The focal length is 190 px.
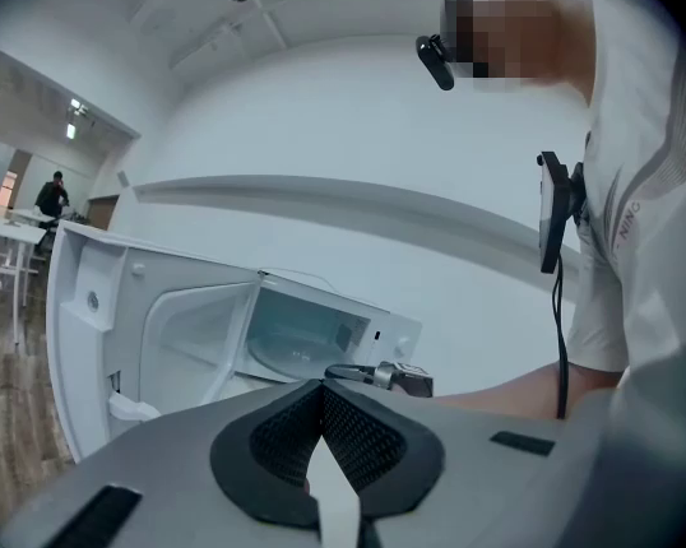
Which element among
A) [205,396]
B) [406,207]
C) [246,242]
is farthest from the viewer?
[246,242]

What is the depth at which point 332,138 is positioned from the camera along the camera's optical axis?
0.824 m

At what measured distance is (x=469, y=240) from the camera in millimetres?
774

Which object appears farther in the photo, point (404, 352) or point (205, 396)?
point (404, 352)

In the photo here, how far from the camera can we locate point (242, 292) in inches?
11.58

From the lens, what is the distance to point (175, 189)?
1.251 m

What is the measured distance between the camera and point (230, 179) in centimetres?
98.0

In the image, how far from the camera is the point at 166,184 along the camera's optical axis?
1.200 metres

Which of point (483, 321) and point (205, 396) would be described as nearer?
point (205, 396)

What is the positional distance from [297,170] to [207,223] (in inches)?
30.96

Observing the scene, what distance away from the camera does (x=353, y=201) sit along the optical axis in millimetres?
912

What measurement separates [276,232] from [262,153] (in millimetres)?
453

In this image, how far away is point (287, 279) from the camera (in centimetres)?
40.3

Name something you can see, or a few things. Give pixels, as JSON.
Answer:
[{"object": "door", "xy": [89, 330]}]

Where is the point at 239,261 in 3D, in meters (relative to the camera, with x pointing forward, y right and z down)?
(0.998, -0.588, -0.075)

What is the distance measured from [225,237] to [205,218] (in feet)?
0.952

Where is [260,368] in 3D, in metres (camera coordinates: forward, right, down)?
(0.388, -0.188, 0.221)

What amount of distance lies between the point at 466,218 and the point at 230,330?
91.4 cm
